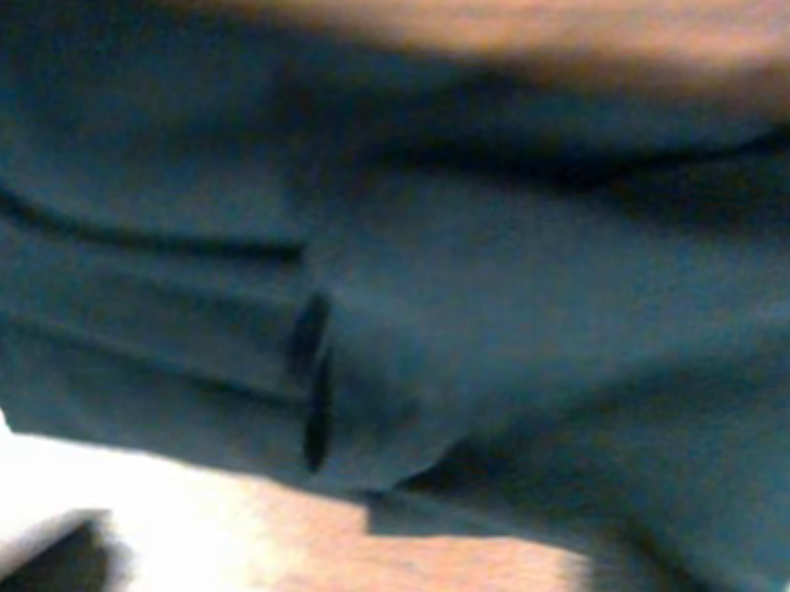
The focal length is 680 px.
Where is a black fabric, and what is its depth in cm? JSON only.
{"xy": [402, 280], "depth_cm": 18.6}
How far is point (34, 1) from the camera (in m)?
0.22
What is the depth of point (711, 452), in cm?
17.8
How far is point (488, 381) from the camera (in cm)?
18.8
